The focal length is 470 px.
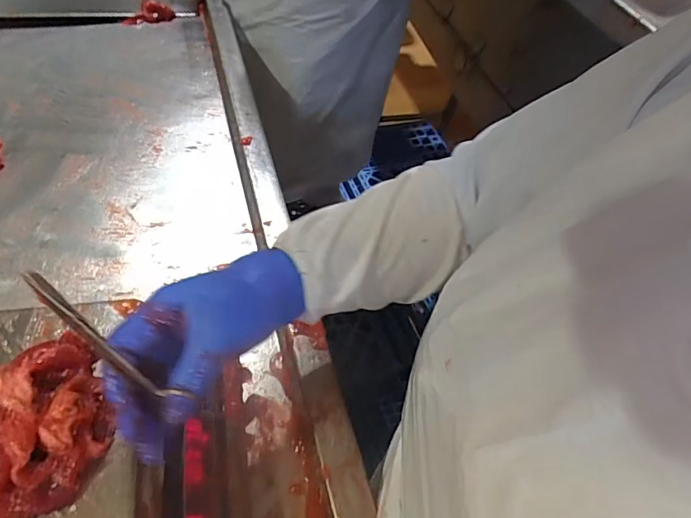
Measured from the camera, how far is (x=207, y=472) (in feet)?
1.30

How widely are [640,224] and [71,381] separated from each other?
0.36 meters

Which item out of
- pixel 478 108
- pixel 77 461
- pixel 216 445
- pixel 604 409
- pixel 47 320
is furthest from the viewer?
pixel 478 108

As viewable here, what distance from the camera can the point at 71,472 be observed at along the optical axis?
11.90 inches

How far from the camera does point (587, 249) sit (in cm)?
23.2

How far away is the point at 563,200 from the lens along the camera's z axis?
26.5 cm

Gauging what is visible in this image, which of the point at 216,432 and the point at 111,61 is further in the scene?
the point at 111,61

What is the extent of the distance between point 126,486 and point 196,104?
0.59m

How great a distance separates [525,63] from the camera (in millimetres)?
1000

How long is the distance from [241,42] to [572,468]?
0.84 metres

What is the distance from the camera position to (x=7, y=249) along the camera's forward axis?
1.753 feet

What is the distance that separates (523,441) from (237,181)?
525 mm

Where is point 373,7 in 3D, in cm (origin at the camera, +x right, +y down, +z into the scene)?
(4.7, -44.6, 81.4)

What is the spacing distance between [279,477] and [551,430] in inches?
12.89

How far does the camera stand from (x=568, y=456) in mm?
186

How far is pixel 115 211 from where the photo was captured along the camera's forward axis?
0.60 metres

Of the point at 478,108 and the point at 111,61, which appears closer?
the point at 111,61

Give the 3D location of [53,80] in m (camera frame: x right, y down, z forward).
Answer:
(-0.489, -0.299, 0.733)

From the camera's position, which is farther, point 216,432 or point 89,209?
point 89,209

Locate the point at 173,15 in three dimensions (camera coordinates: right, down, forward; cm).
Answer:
(-33.1, -46.8, 85.2)

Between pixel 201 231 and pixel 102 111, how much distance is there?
0.996 ft

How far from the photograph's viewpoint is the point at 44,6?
803mm

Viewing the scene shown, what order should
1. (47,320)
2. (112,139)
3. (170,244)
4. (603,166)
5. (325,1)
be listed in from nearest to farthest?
(603,166) < (47,320) < (170,244) < (112,139) < (325,1)
